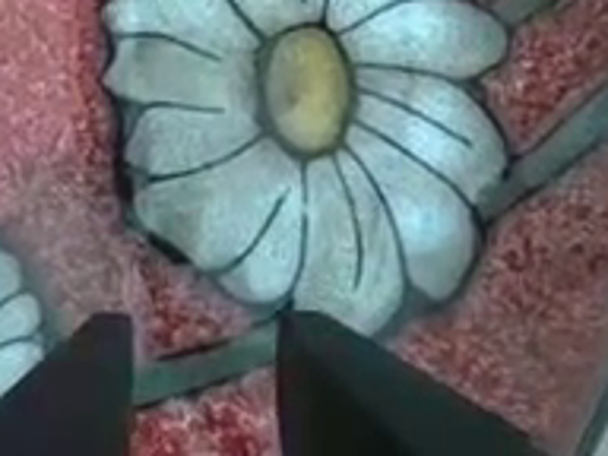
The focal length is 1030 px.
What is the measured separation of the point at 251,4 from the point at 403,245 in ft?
0.143

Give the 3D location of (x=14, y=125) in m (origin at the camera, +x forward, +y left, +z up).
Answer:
(0.147, 0.043, 0.015)

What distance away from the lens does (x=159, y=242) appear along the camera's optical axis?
148mm

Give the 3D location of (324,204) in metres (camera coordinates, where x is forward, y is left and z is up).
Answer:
(0.156, -0.002, 0.004)

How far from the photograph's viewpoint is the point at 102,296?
0.145m

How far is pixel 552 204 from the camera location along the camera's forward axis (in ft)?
0.510

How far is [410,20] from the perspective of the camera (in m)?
0.166

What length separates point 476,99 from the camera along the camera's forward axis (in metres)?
0.163

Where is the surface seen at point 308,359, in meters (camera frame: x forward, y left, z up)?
(0.094, 0.000, -0.012)

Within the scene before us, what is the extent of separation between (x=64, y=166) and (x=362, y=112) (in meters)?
0.046

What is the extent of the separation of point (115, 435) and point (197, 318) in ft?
0.229

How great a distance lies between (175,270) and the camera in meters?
0.148

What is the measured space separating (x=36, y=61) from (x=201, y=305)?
0.044 meters

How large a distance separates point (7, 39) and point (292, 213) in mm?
50

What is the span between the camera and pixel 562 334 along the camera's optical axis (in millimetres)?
147

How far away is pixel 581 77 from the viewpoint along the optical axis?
16.0cm

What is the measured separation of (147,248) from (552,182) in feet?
0.194

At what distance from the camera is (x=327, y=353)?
9.5cm
